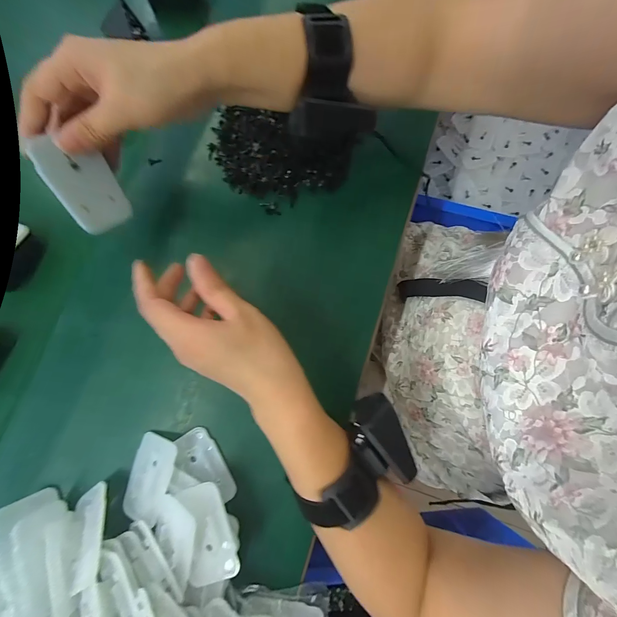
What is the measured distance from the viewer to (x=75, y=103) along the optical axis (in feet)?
0.709

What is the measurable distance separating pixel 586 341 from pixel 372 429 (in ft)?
0.463

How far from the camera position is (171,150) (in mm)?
335

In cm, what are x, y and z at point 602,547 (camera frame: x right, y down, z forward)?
(13.3, 10.8, 14.0)

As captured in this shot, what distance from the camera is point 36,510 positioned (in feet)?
0.820

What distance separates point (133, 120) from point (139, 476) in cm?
28.3

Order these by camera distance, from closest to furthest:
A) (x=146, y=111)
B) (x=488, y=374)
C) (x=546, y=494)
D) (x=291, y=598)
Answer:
1. (x=546, y=494)
2. (x=146, y=111)
3. (x=488, y=374)
4. (x=291, y=598)

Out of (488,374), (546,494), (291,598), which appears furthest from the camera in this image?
(291,598)

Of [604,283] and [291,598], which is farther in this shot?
[291,598]

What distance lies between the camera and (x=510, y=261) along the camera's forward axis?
232 mm

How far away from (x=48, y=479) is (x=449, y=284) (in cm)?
43.3

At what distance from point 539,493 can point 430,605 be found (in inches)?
4.26

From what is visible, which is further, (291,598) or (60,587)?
(291,598)

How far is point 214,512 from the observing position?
0.819 feet

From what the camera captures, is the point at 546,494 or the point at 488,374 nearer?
the point at 546,494

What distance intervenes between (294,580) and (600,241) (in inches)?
13.51

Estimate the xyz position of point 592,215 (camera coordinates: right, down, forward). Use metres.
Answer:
(0.177, -0.058, 0.194)

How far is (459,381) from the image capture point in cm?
31.8

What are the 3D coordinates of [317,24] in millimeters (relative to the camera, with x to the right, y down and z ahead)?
(7, -201, 220)

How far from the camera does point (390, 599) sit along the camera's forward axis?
0.688ft

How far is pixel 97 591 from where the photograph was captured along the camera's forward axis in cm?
22.8

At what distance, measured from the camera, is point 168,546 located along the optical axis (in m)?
0.245

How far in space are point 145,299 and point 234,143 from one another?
0.218 m
